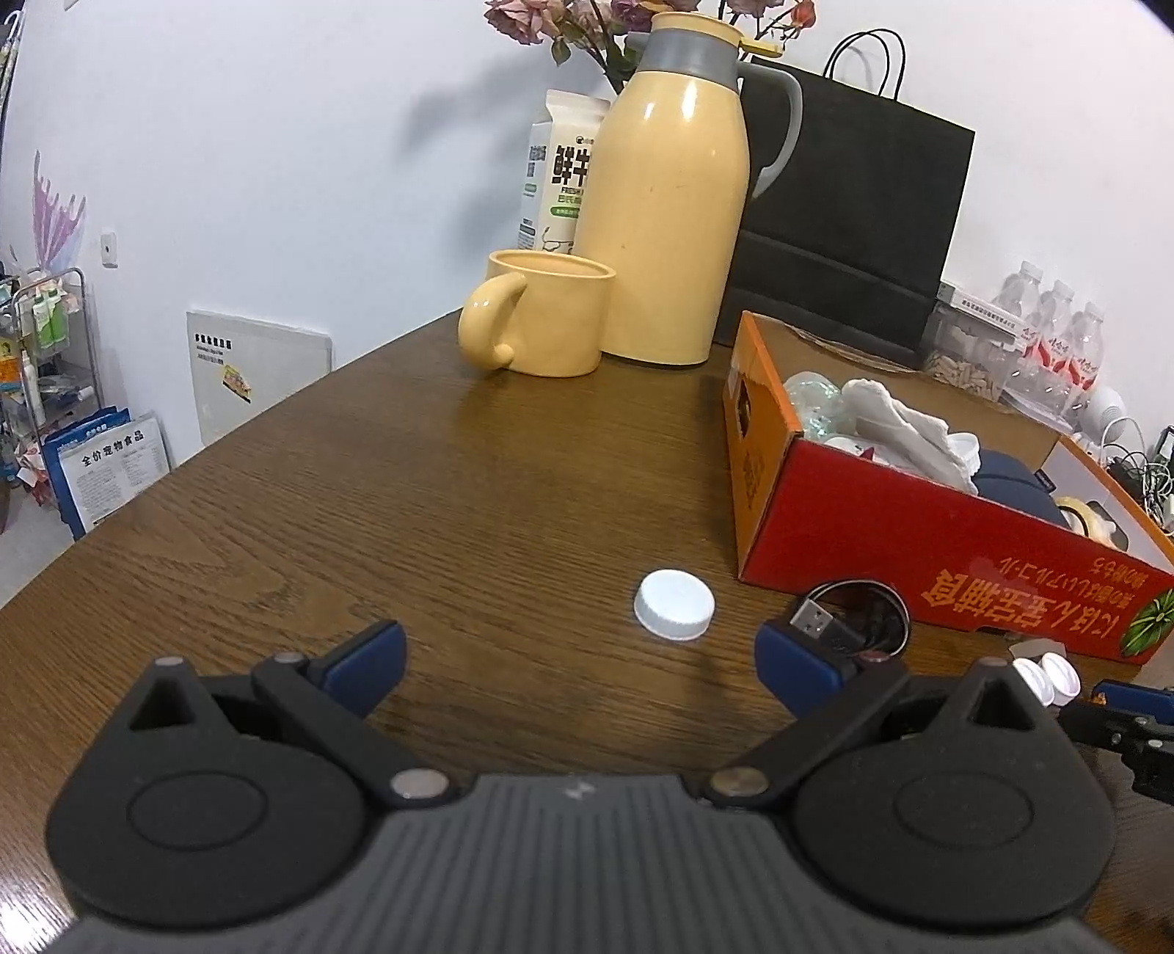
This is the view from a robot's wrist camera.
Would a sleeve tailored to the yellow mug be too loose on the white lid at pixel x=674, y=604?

yes

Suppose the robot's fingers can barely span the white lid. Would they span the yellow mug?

no

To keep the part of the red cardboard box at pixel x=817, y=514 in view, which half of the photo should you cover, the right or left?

left

